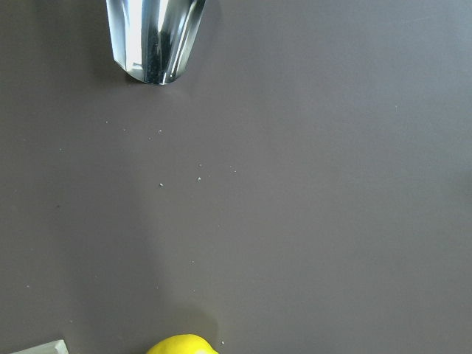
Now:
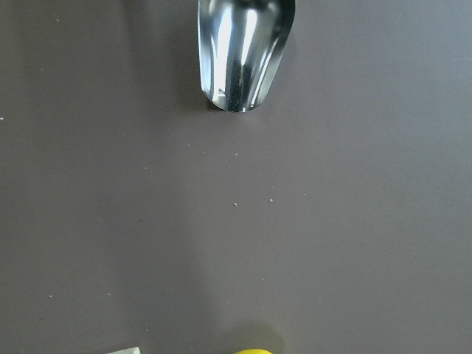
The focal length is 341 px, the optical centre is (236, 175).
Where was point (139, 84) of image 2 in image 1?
[48, 55]
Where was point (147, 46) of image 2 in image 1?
[54, 12]
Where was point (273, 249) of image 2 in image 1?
[203, 231]
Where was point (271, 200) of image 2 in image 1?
[199, 179]
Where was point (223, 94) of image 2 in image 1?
[138, 65]
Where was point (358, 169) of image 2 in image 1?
[290, 143]
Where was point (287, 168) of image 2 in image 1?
[216, 144]
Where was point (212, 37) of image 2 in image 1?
[122, 1]
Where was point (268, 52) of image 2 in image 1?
[186, 16]
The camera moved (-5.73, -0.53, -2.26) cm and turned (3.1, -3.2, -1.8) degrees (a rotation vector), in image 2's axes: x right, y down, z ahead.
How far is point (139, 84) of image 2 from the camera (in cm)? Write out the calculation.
In image 1: (48, 55)
Lens distortion: small
Corrected for the turn = (48, 55) rotated by (-3.1, 3.2, 1.8) degrees = (78, 73)
Shift in x = 78 - 139 = -61 px
Pixels from centre = 78 - 236 = -158 px
Depth = (focal length * move right - pixels from centre * move ahead) / shift = (341 * (-5.73) - (-158) * (-2.26)) / (-61) = (-1953.93 - 357.08) / (-61) = -2311.01 / (-61) = 37.9 cm
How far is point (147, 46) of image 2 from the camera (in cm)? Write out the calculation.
In image 1: (54, 12)
Lens distortion: small
Corrected for the turn = (54, 12) rotated by (-3.1, 3.2, 1.8) degrees = (86, 33)
Shift in x = 86 - 147 = -61 px
Pixels from centre = 86 - 236 = -150 px
Depth = (focal length * move right - pixels from centre * move ahead) / shift = (341 * (-5.73) - (-150) * (-2.26)) / (-61) = (-1953.93 - 339) / (-61) = -2292.93 / (-61) = 37.6 cm
